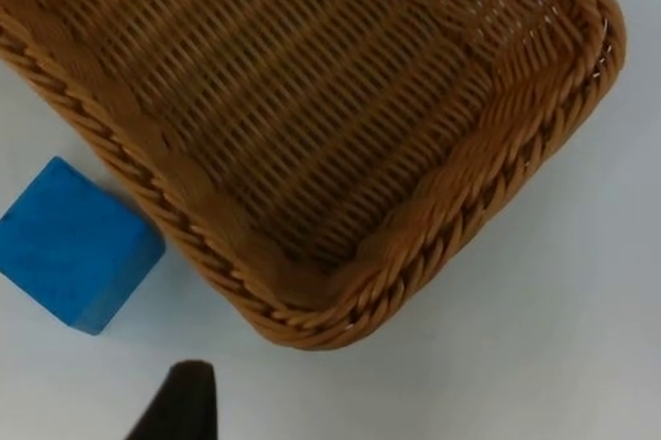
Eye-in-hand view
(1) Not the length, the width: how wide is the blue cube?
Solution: 6.3 centimetres
